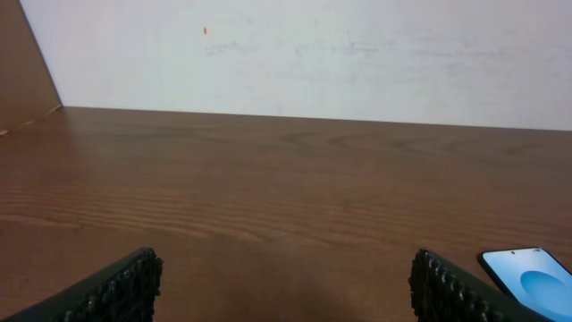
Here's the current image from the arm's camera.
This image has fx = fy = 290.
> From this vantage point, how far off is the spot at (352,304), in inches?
About 10.2 in.
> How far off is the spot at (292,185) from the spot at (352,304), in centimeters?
About 18.6 cm.
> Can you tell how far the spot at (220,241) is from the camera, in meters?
About 0.322 m.
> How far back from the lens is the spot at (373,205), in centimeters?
About 37.8 cm.
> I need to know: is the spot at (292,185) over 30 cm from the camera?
Yes.
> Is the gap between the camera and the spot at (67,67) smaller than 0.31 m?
No.
